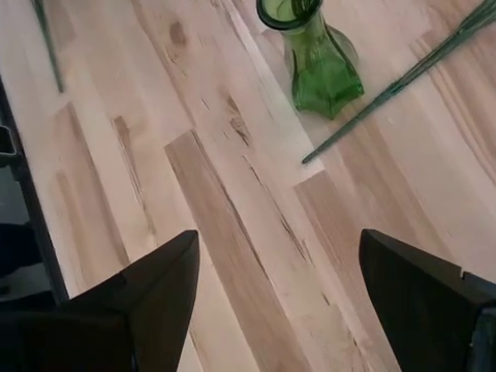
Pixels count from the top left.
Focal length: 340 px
Prompt: the loose stem located at <381, 98> less than 4 inches from the end effector fingertips
Response: nope

Prompt: Need to align with the green vase located at <317, 62>: what's my horizontal and vertical correction?
Response: About 1 inch right and 2 inches up.

